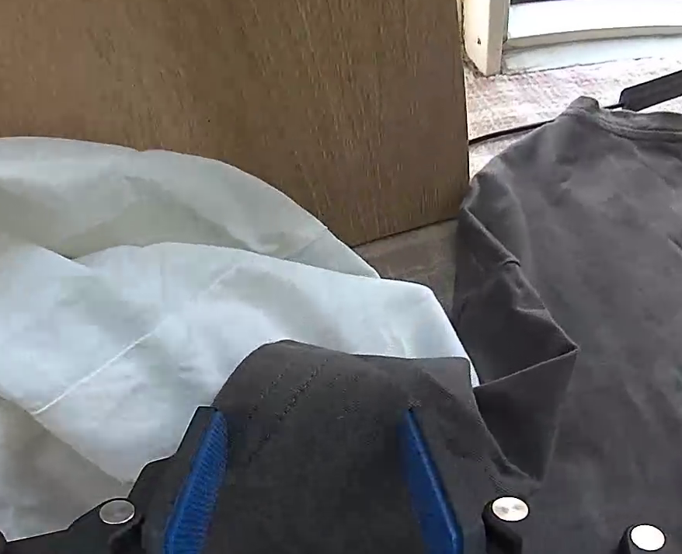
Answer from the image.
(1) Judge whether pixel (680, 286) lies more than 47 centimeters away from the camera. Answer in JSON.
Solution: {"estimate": false}
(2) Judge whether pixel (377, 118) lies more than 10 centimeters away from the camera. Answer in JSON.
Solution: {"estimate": true}
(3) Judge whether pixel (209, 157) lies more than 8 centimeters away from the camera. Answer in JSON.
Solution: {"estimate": true}
